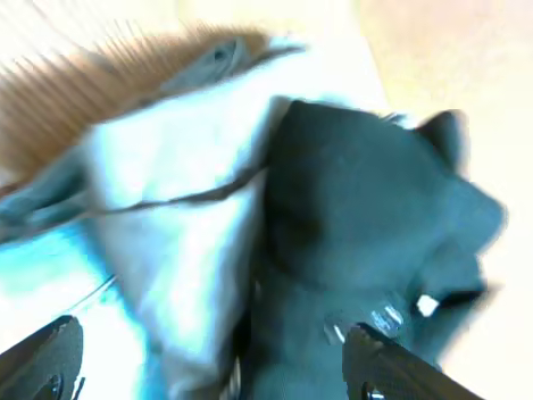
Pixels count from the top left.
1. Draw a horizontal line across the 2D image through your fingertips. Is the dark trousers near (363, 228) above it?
Yes
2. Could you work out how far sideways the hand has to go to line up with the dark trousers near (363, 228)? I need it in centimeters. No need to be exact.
Right by 6 centimeters
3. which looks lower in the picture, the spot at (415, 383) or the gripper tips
The spot at (415, 383)
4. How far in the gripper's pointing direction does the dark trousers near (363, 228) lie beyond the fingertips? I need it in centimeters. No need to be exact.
Around 6 centimeters
